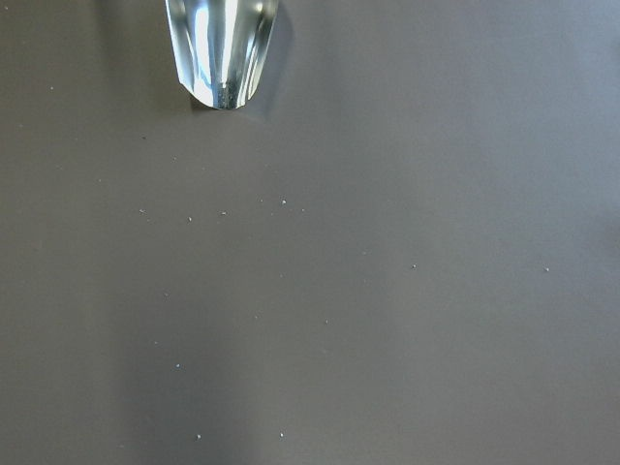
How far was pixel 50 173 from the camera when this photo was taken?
1.279 ft

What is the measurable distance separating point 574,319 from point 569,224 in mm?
78

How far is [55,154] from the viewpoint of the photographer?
0.392m

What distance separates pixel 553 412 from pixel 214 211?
0.321 metres

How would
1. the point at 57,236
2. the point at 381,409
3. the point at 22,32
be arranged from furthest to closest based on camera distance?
the point at 22,32
the point at 57,236
the point at 381,409

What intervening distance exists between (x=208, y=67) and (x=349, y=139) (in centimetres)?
13.4

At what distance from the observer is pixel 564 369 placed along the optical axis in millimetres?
361

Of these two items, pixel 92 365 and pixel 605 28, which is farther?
pixel 605 28

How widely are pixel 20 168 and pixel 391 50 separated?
0.342 meters

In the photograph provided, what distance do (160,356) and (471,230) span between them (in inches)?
10.97

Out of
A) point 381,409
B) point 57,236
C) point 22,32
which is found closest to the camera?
point 381,409

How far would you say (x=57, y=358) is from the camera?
1.213ft

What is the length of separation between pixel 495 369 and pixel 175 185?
307mm

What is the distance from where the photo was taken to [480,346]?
1.195 feet

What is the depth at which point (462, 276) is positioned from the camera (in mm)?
372

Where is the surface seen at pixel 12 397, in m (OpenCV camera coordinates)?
(-0.246, 0.137, 0.367)

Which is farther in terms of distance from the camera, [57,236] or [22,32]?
[22,32]

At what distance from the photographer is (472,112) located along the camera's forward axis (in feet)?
1.275

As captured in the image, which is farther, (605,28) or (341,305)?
(605,28)

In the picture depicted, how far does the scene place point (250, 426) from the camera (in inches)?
14.17

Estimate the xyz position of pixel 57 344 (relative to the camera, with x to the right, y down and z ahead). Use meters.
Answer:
(-0.210, 0.094, 0.371)

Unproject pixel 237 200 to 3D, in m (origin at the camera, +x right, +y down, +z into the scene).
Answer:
(-0.063, -0.027, 0.383)

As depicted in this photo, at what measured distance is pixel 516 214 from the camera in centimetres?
37.7
